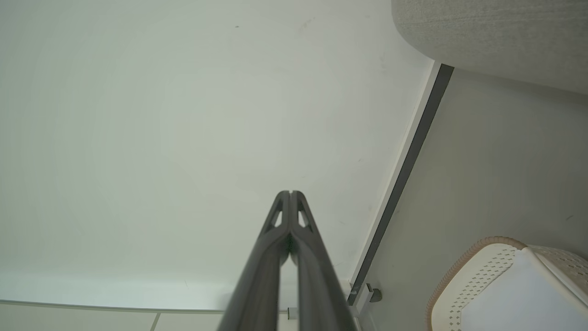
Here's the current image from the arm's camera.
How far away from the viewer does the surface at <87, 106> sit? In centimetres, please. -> 60.2 centimetres
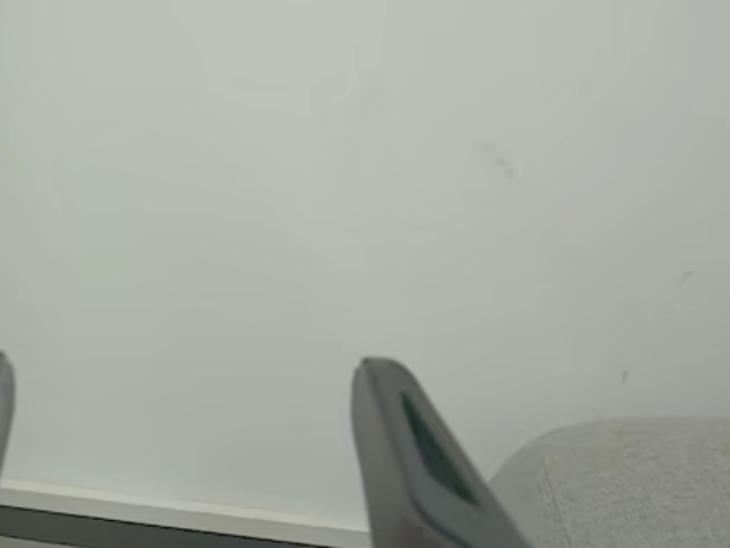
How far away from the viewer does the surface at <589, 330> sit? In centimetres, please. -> 78.2 centimetres
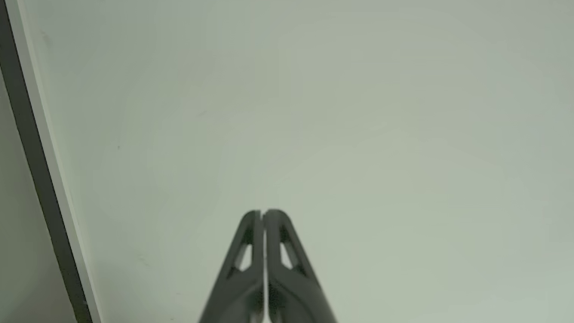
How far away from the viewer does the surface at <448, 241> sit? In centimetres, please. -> 84.7 centimetres
